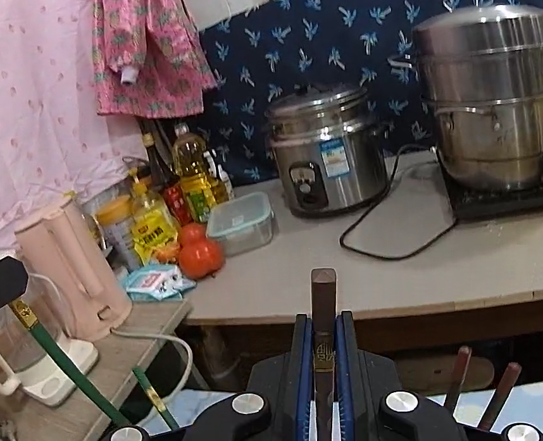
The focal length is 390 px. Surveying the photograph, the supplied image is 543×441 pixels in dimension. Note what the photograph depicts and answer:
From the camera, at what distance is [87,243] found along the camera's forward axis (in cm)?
62.0

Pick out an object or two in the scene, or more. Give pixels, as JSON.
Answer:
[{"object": "brown chopstick", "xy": [324, 411]}]

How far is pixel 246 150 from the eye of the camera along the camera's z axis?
122.3 centimetres

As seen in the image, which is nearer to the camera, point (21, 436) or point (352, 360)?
point (352, 360)

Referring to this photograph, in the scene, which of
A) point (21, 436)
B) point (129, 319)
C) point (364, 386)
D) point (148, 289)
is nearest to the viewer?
point (364, 386)

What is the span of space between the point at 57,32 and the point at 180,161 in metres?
0.535

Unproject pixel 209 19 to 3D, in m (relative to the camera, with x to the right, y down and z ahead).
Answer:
(-0.211, -0.630, 1.114)

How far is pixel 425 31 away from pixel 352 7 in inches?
14.19

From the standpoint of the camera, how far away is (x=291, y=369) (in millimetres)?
93

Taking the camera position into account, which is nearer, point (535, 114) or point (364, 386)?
point (364, 386)

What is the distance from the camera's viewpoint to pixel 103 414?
1.541 feet

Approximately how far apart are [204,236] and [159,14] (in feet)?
2.010

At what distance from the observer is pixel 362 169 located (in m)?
0.812

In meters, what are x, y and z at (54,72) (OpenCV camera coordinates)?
(-0.598, -0.395, 0.892)

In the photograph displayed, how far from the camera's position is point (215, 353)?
85.6 cm

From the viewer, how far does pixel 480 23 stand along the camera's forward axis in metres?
0.492

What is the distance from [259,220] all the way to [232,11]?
0.701m

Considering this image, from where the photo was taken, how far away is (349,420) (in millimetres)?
76
